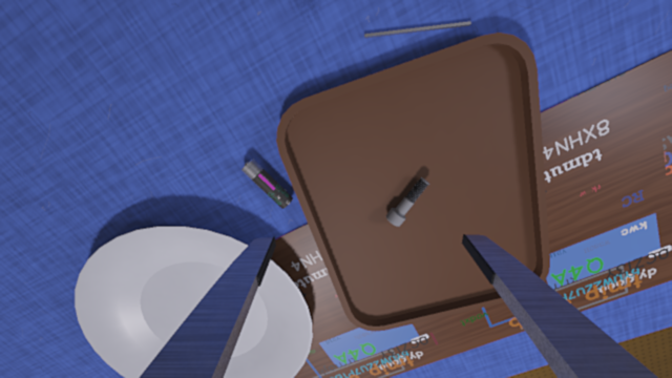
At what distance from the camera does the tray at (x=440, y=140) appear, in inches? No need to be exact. 9 inches
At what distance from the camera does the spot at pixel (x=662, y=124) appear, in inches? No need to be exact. 9 inches
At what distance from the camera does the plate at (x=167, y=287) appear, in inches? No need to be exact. 11 inches
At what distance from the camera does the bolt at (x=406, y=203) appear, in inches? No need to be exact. 9 inches
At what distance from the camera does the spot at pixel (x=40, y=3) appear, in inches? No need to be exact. 8 inches
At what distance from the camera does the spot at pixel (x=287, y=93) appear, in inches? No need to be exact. 9 inches
